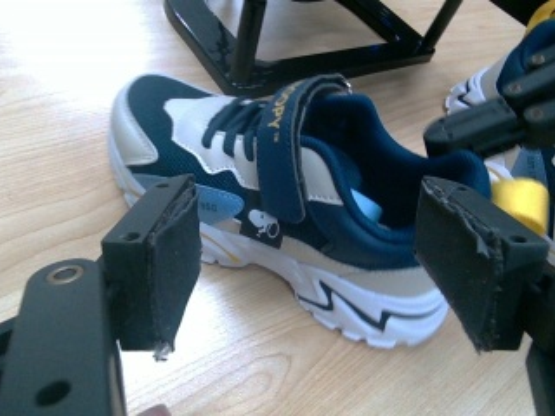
I'm trying to tell which is farther from the camera, the spot at pixel (306, 33) or the spot at pixel (78, 110). Answer in a sentence.

For the spot at pixel (306, 33) versus the spot at pixel (78, 110), the deeper object is the spot at pixel (306, 33).

The spot at pixel (385, 104) and the spot at pixel (78, 110): distance? Round it. Answer in a sentence.

The estimated distance from the spot at pixel (78, 110) to the spot at pixel (385, 104) is 26 cm.

The spot at pixel (172, 226) is less than 11 cm from camera, true? Return a boolean.

True

What is the depth value of the spot at pixel (205, 127)? Round it. Answer in a sentence.

The spot at pixel (205, 127) sits 19 cm from the camera.

What depth does the camera see the spot at pixel (384, 191) at? Round it. Answer in a sentence.

Looking through the camera, the spot at pixel (384, 191) is about 19 cm away.

What's the camera depth reading for the spot at pixel (219, 84)? Round it. Answer in a sentence.

From the viewpoint of this photo, the spot at pixel (219, 84) is 30 cm away.

